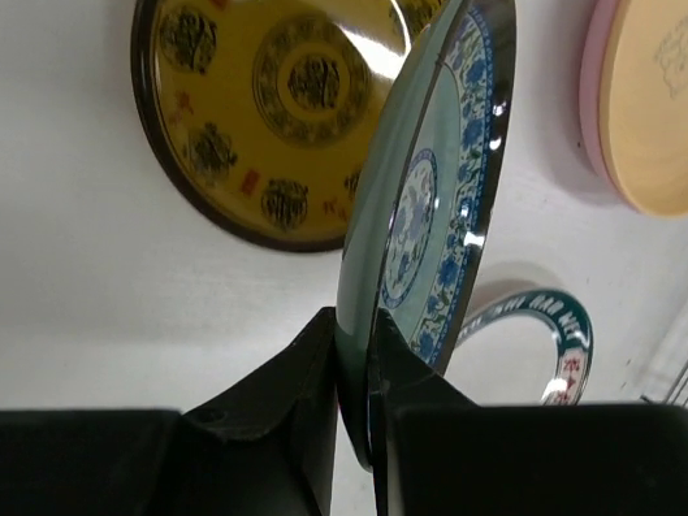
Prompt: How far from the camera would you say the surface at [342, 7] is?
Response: Around 20.9cm.

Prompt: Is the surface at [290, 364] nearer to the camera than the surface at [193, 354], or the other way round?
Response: The surface at [290, 364].

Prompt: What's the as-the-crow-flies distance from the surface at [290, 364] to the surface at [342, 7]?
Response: 16.6cm

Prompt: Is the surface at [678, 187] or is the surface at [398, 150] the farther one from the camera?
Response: It's the surface at [678, 187].

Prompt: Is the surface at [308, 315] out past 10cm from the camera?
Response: yep

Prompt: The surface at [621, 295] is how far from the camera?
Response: Its depth is about 39.5cm.

